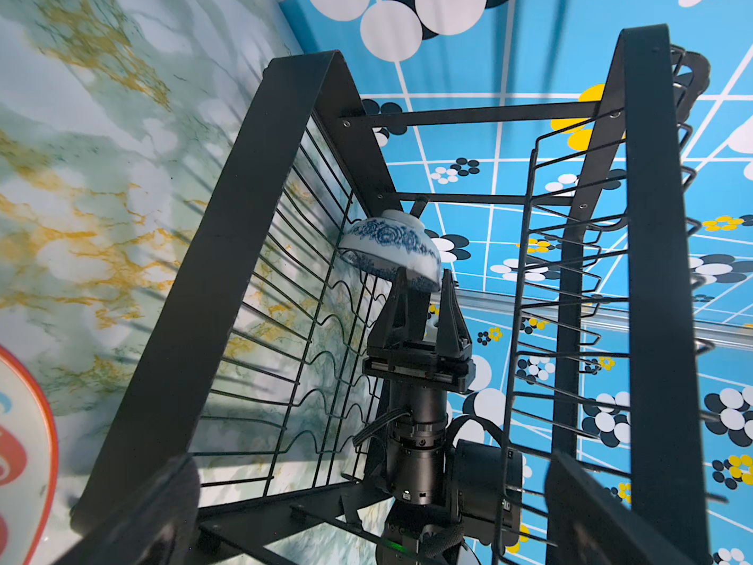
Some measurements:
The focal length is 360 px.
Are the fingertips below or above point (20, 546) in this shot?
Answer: above
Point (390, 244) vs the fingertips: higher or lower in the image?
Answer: higher
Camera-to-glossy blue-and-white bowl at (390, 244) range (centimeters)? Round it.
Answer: 35 cm
